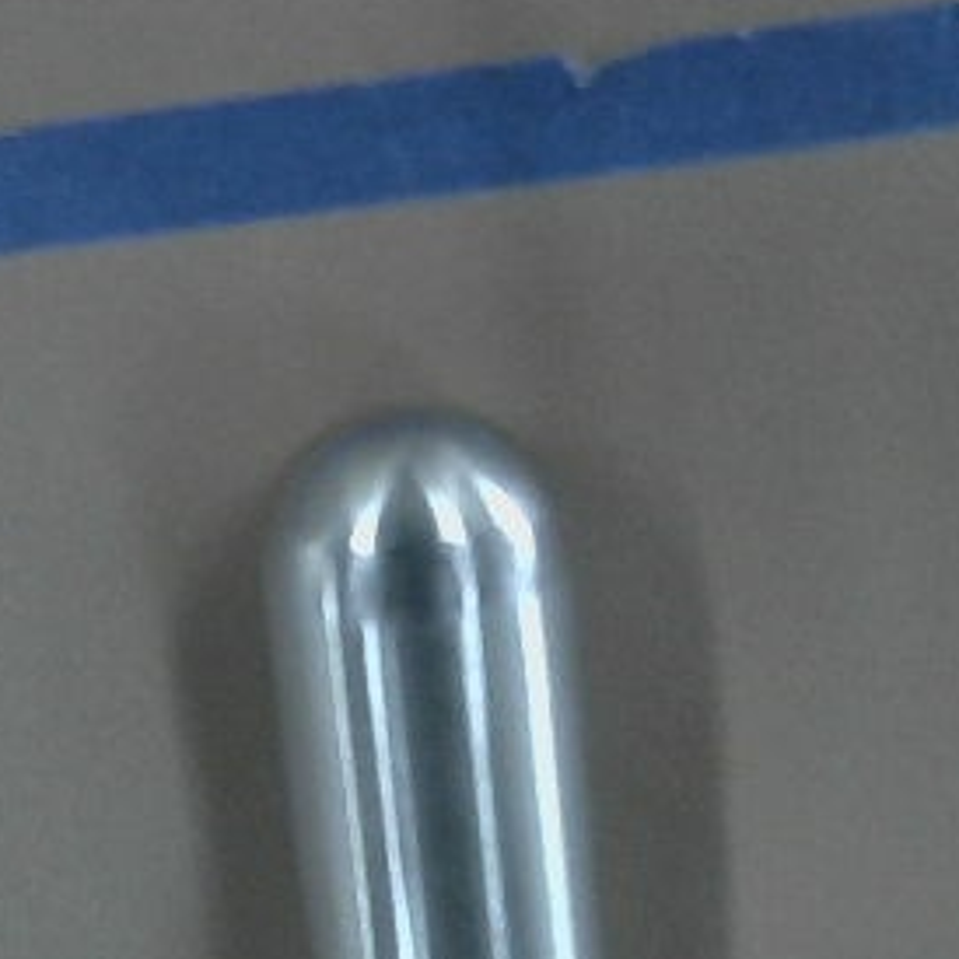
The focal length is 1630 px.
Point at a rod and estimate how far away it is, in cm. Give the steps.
Position in the image: (418, 596)
Opposite edges: (310, 913), (589, 888)
Apparent span = sqrt((589 - 310)**2 + (913 - 888)**2) = 280 px
Physical span ~ 2.4 cm
Depth = focal length * physical span / apparent span = 1630 * 2.4 / 280 = 14.0 cm
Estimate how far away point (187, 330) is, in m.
0.14
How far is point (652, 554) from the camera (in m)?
0.14
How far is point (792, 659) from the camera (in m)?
0.14
